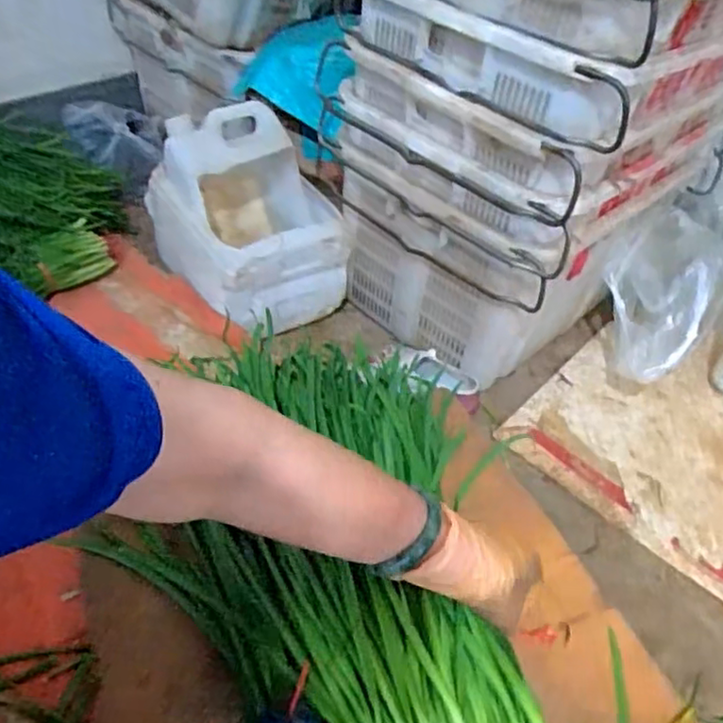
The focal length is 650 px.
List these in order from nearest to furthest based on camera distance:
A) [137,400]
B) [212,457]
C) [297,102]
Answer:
[137,400], [212,457], [297,102]

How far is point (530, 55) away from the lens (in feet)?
2.611

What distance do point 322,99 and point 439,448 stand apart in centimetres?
70.0

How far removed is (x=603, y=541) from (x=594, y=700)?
1.721 feet

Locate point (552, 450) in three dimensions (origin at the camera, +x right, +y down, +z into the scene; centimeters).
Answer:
(32.5, 15.1, 110.0)

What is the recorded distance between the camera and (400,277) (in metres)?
1.183

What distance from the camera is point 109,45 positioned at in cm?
147.2

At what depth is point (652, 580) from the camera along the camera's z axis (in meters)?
0.964

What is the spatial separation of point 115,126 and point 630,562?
1.325 m

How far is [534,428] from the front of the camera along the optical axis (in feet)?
3.705

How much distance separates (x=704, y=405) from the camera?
4.127 feet

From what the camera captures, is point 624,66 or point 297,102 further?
point 297,102

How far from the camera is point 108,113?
1412 mm

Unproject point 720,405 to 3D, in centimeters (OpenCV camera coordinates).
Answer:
(68.7, 8.4, 124.0)

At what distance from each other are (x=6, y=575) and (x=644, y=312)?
1059 mm

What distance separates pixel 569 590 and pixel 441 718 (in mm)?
223

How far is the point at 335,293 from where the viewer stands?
123.3 centimetres

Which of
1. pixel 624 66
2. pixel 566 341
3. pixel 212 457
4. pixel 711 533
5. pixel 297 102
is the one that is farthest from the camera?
pixel 566 341

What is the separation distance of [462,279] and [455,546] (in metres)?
0.695

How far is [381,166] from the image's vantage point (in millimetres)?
1059

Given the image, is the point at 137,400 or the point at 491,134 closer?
the point at 137,400

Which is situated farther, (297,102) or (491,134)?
(297,102)

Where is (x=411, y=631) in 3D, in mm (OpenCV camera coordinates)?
(32, 172, 413)
